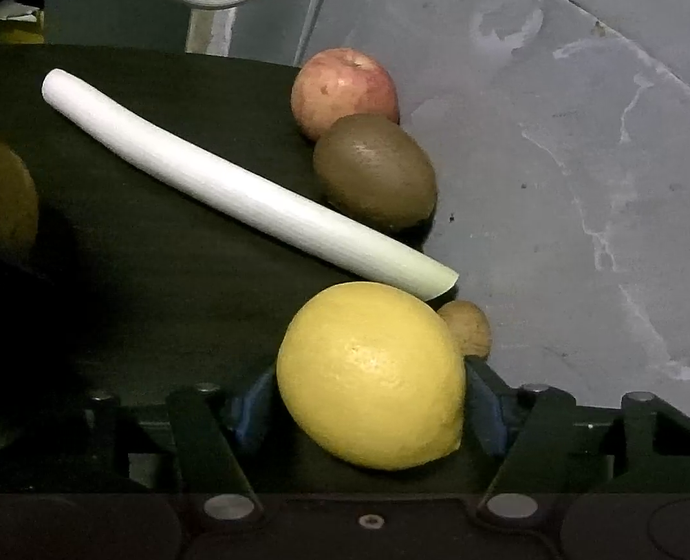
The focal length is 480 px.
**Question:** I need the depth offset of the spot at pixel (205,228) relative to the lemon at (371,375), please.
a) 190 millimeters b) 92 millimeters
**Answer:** b

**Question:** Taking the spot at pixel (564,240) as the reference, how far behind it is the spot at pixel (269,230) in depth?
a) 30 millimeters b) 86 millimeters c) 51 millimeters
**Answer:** c

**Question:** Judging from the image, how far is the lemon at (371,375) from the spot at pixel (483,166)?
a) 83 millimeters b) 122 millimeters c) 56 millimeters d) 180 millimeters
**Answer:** b

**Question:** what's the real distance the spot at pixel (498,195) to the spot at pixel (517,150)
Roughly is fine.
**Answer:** 21 millimeters

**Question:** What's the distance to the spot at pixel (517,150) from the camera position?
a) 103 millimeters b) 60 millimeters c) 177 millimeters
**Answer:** c

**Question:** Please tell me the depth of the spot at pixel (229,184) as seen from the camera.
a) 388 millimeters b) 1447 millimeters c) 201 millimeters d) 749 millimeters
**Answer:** c

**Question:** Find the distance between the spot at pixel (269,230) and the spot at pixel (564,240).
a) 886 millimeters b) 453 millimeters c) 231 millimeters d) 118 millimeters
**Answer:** d

